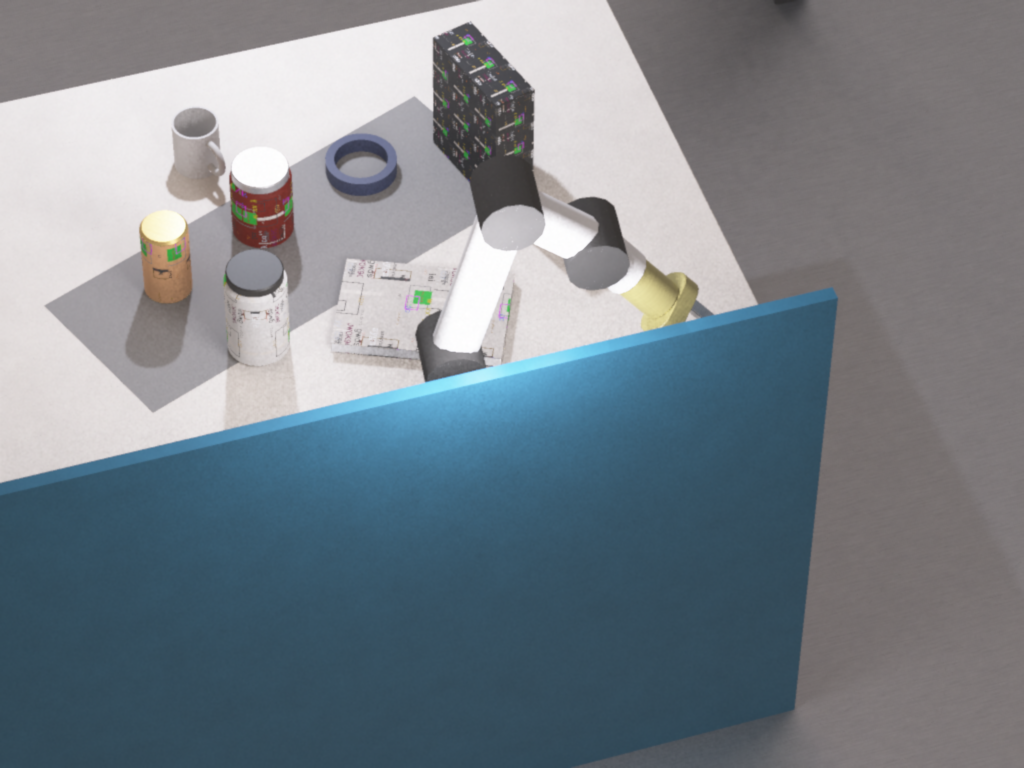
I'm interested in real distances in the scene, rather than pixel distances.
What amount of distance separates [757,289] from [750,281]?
0.067 feet

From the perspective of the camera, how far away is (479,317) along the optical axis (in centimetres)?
483.7

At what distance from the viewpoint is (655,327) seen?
16.158ft

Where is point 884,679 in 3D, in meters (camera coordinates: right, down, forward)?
(0.545, 0.432, 5.616)

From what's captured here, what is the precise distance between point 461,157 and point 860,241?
104.8 cm

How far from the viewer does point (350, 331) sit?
16.976ft

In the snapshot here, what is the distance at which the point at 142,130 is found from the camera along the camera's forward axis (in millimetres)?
5454

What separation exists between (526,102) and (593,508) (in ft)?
1.889

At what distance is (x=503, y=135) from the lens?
5251 millimetres

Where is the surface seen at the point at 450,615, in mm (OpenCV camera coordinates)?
(-83, 311, 5153)

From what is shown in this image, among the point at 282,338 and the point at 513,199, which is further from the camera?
the point at 282,338

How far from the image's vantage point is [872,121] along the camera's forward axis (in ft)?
20.967

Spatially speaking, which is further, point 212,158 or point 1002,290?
point 1002,290

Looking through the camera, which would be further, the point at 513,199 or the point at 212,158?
the point at 212,158

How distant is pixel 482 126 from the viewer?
17.284 ft

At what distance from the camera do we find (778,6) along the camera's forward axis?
657.6cm

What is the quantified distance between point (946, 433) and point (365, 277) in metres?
1.136
